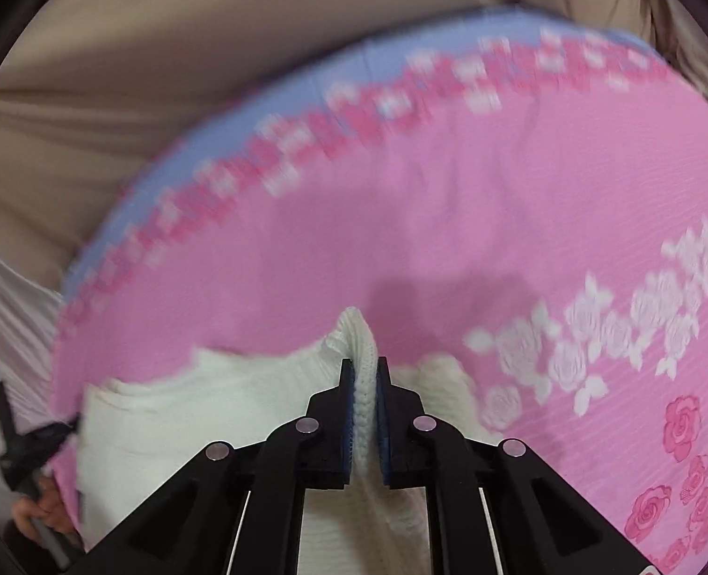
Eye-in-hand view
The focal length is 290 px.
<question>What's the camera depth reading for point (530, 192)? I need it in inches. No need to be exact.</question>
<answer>Approximately 6 in.</answer>
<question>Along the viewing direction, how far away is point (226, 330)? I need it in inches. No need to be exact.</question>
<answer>8 in.</answer>
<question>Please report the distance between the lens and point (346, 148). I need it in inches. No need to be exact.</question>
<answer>Somewhere near 9 in.</answer>
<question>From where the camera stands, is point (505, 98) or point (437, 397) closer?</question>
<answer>Point (437, 397) is closer.</answer>
